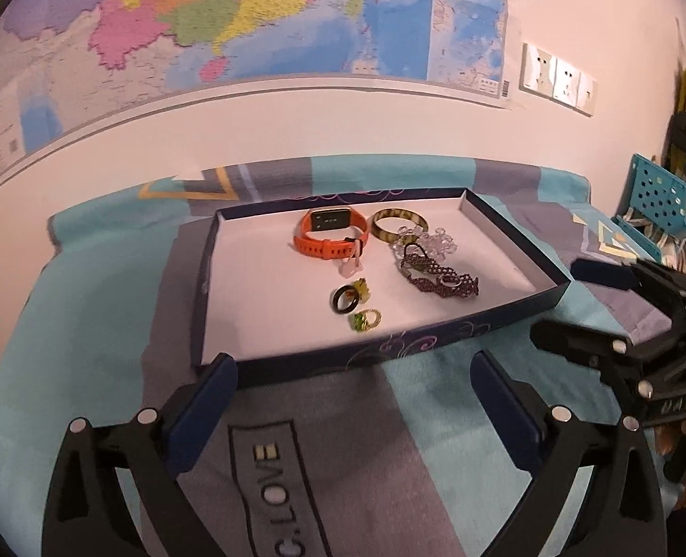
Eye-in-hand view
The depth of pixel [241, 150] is 13 in.
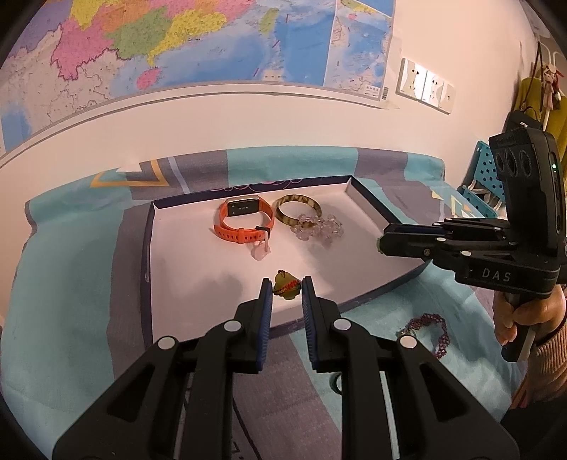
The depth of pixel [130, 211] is 10 in.
